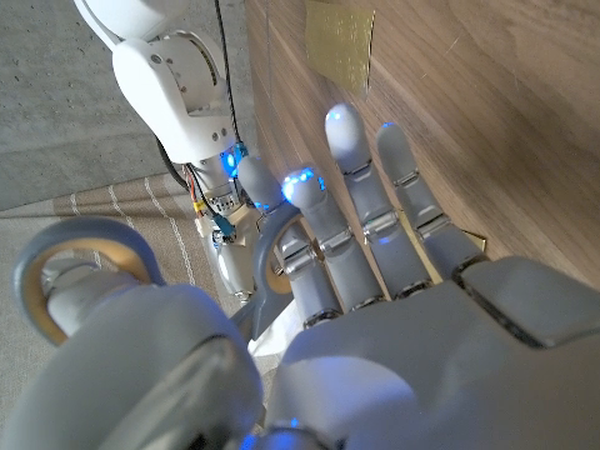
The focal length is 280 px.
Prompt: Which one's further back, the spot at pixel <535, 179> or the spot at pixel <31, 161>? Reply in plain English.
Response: The spot at pixel <31, 161> is further.

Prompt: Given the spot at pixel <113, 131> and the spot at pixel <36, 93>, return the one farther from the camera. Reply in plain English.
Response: The spot at pixel <113, 131> is deeper.

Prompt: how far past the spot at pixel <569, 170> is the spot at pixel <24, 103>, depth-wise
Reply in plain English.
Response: That's about 656mm.

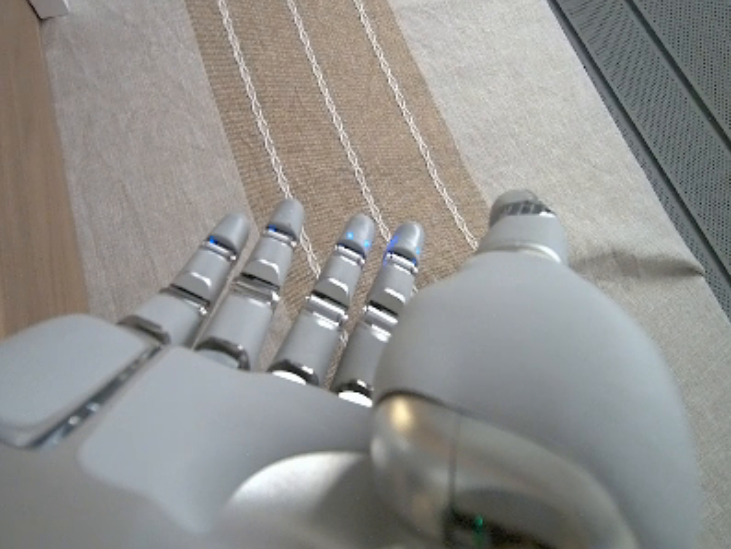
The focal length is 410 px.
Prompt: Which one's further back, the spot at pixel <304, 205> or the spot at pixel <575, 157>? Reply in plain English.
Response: The spot at pixel <575, 157> is further.

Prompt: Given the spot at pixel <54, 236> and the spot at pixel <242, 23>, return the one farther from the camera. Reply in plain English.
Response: The spot at pixel <242, 23> is deeper.

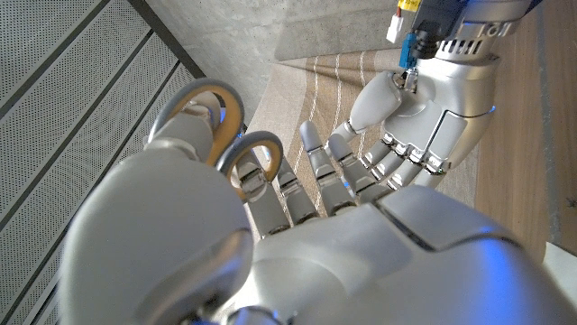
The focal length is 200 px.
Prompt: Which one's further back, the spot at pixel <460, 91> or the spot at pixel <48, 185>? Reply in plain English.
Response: The spot at pixel <48, 185> is further.

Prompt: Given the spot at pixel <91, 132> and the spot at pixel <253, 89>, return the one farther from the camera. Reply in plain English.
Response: The spot at pixel <253, 89> is deeper.

